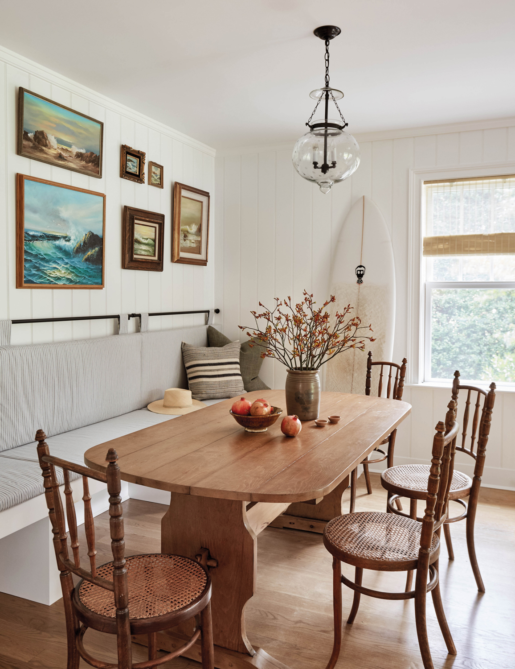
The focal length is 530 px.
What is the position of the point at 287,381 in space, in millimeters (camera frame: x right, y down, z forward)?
(131, 206, 2328)

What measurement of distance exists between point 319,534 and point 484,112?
2.89 metres

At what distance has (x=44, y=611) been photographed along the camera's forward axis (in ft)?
7.13

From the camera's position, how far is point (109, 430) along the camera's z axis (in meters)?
2.91

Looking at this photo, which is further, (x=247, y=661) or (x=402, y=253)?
(x=402, y=253)

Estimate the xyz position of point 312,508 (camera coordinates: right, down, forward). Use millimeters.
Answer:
(304, 967, 2932)

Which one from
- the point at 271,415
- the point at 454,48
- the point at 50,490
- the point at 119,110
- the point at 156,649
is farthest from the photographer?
the point at 119,110

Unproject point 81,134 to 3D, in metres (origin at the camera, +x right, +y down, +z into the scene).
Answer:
(-1.03, -1.17, 3.09)

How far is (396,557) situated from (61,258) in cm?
233

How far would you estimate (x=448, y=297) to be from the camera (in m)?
3.90

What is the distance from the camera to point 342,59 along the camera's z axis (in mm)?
2721

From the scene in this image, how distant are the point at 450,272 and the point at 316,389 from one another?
2082 mm

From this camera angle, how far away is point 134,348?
135 inches

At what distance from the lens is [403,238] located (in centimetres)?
394

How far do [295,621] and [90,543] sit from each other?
3.47 feet

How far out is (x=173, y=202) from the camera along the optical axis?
13.1 ft

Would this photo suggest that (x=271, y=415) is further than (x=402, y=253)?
No

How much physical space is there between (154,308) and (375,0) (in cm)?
240

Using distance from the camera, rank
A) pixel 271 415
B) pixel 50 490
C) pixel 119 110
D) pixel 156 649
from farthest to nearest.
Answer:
1. pixel 119 110
2. pixel 271 415
3. pixel 156 649
4. pixel 50 490

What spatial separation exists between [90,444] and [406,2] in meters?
2.46

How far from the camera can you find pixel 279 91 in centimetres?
315

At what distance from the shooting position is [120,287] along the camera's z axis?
11.5 feet
